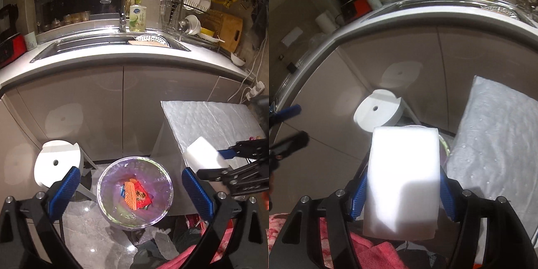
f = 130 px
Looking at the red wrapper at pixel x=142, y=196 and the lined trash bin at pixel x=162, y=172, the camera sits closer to the lined trash bin.
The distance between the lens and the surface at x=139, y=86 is four hundred seventy-five millimetres.
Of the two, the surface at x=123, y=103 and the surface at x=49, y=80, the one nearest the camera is the surface at x=49, y=80.
